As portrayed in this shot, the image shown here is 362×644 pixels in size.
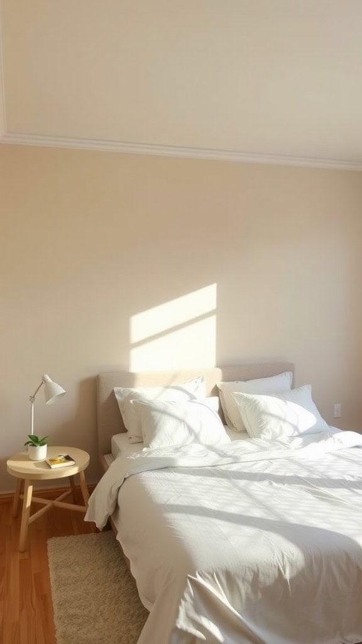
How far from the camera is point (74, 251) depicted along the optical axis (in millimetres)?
3787

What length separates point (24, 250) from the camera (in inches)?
145

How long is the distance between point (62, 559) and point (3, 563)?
0.31 metres

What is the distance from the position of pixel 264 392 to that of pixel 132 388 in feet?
3.13

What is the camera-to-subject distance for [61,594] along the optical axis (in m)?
2.63

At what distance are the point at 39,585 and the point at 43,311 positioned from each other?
1724 mm

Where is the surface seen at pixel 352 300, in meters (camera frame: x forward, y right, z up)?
(4.46, 1.40, 0.17)

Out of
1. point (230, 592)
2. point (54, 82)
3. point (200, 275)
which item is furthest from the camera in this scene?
point (200, 275)

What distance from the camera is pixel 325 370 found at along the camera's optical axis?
14.5ft

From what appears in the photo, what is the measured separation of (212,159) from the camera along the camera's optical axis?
4.05m

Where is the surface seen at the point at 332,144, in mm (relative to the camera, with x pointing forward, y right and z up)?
(3885, 1073, 1260)

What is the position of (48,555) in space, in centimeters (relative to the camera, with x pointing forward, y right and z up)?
(303, -73, -129)

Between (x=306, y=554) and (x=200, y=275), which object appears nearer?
(x=306, y=554)

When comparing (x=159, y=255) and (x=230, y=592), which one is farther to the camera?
(x=159, y=255)

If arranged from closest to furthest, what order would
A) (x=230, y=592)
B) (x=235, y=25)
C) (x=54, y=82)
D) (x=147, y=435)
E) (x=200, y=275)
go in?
(x=230, y=592)
(x=235, y=25)
(x=54, y=82)
(x=147, y=435)
(x=200, y=275)

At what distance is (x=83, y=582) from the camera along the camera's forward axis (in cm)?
273

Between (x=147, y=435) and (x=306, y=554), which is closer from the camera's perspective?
(x=306, y=554)

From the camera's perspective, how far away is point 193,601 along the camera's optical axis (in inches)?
75.0

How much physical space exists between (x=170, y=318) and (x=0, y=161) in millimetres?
1573

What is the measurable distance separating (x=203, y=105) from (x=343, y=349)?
7.54 feet

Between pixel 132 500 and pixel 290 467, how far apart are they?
0.89 m

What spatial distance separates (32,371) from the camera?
12.2ft

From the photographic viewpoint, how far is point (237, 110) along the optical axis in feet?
10.6
